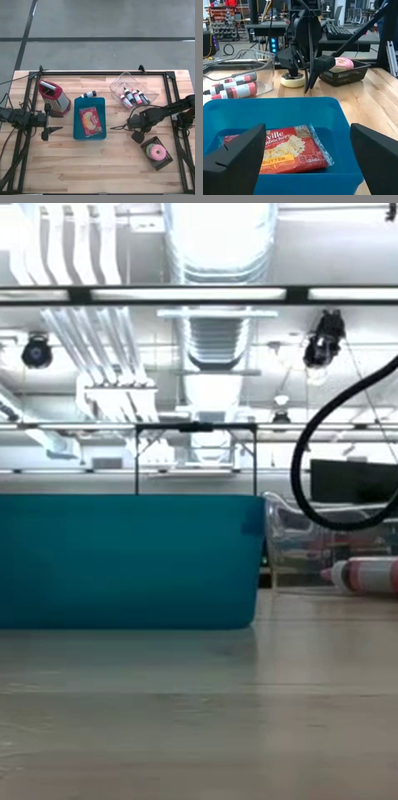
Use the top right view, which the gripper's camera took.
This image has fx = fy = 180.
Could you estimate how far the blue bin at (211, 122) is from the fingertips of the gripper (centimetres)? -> About 29.3 centimetres straight-line.
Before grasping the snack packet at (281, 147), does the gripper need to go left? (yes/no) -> Yes
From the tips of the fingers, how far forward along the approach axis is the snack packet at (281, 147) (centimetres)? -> About 14.9 centimetres along the axis.
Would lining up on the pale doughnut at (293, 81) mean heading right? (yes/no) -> No
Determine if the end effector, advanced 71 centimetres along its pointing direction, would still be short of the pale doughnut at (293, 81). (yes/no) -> No
